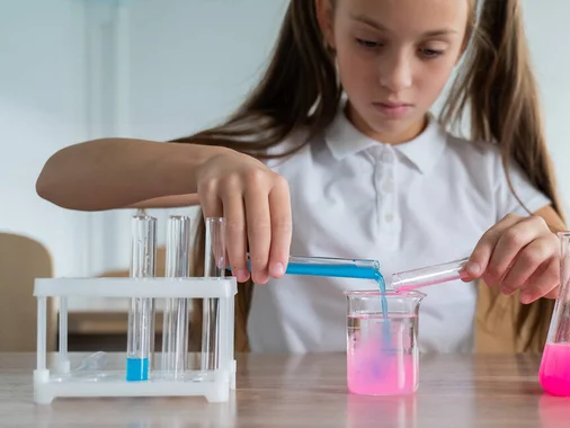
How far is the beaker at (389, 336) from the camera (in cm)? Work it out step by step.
Endpoints: (388, 291), (388, 395)
Real span ≈ 9.0 cm
Apparent span = 395 − 291 = 104 px
Focal length ≈ 830 px
Depth = focal length × real span ÷ apparent span = 830 × 9.0 ÷ 104 = 71.8 cm
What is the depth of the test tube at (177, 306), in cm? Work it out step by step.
Endpoints: (180, 215), (173, 374)
Real span ≈ 14.0 cm
Apparent span = √((180 − 173)² + (374 − 215)²) = 159 px
Depth = focal length × real span ÷ apparent span = 830 × 14.0 ÷ 159 = 73.1 cm
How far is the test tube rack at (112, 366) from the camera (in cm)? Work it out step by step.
Endpoints: (36, 342), (232, 340)
Real span ≈ 16.2 cm
Apparent span = √((232 − 36)² + (342 − 340)²) = 196 px
Depth = focal length × real span ÷ apparent span = 830 × 16.2 ÷ 196 = 68.6 cm
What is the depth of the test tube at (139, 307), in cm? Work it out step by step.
Endpoints: (144, 209), (137, 381)
Real span ≈ 14.8 cm
Apparent span = √((144 − 137)² + (381 − 209)²) = 172 px
Depth = focal length × real span ÷ apparent span = 830 × 14.8 ÷ 172 = 71.4 cm
